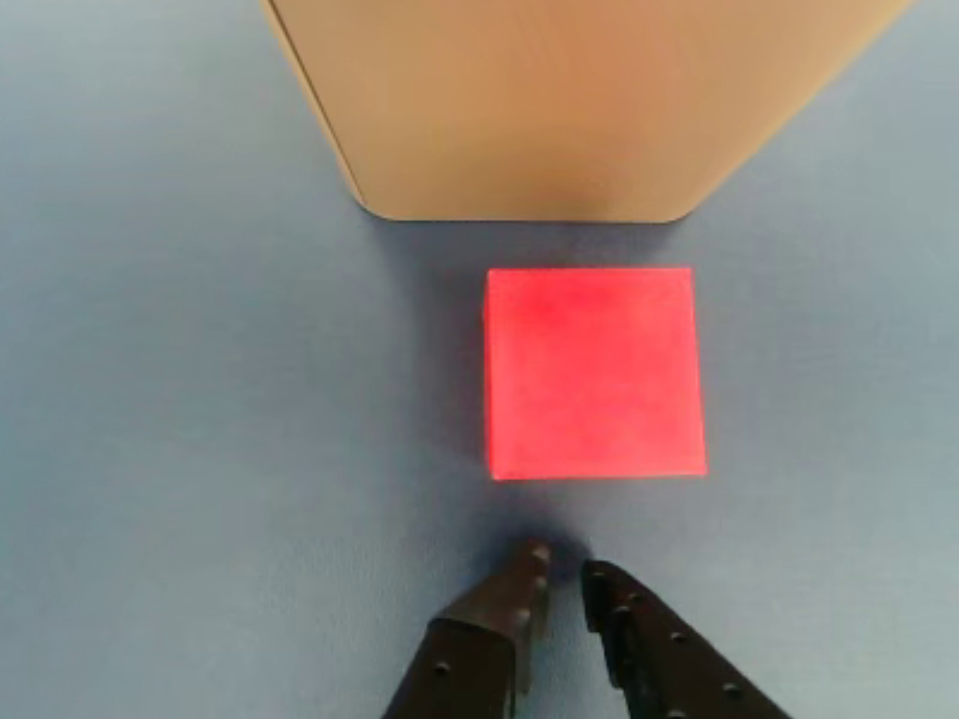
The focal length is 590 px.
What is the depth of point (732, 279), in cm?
13.1
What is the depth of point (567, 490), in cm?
12.9
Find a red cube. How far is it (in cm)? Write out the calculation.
Position in the image: (593, 387)
Edge pixels: (487, 373), (698, 373)
Size in the image = 698 − 487 = 211 px
Actual size ≈ 3.6 cm
Distance from the camera = focal length × actual size ÷ size in the image = 590 × 3.6 ÷ 211 = 10.1 cm
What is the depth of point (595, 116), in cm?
9.1
